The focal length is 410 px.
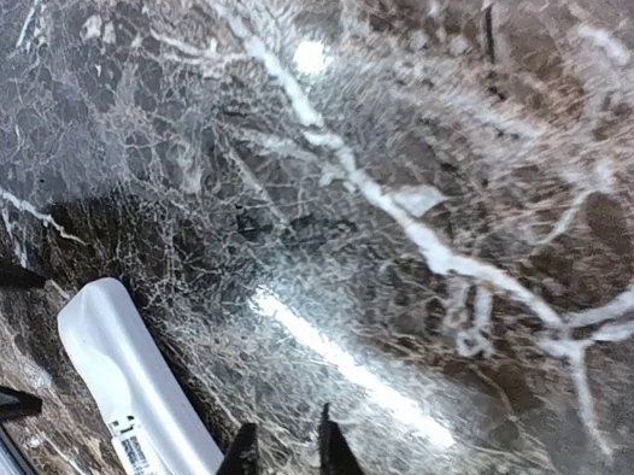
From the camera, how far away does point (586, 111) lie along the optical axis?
0.087 meters

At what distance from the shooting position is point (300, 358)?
13.0cm

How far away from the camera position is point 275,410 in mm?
138

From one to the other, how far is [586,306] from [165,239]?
0.458ft

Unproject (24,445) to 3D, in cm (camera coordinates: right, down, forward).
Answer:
(-23.8, 17.5, 25.1)

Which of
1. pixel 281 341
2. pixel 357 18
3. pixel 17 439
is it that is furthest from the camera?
pixel 17 439

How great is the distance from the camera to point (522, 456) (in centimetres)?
10.6

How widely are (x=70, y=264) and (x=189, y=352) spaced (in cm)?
8.0

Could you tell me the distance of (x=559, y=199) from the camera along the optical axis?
94 millimetres

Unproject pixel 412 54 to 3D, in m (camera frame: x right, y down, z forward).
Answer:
(0.027, -0.049, 0.103)

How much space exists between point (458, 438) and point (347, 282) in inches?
2.40

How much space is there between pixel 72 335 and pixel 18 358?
128mm

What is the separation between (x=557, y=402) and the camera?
0.100m

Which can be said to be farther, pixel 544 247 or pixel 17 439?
pixel 17 439

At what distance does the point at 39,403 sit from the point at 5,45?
21.6cm

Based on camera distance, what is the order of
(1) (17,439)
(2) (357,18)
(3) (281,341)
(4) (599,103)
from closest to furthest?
(4) (599,103), (2) (357,18), (3) (281,341), (1) (17,439)

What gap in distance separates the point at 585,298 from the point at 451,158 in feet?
0.173

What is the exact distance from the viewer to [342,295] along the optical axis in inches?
4.79

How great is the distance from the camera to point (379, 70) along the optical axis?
107 millimetres

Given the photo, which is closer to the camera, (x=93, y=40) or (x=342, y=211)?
(x=342, y=211)

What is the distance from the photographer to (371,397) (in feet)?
0.402

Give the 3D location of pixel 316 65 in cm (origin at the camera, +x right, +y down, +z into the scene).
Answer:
(0.0, -5.0, 11.3)
